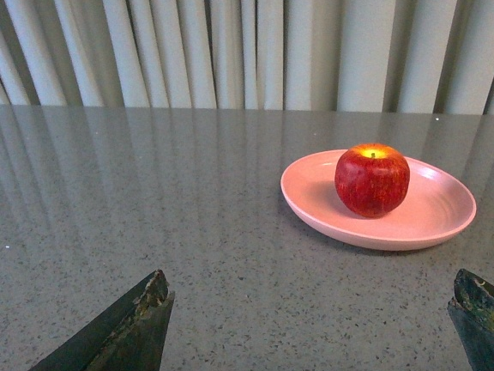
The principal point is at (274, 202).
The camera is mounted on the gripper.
What is the position of the apple relative to the gripper's fingertip point, as x, y, z in centimeters with camera axes x right, y down, z forward? (8.0, -4.9, 20.6)
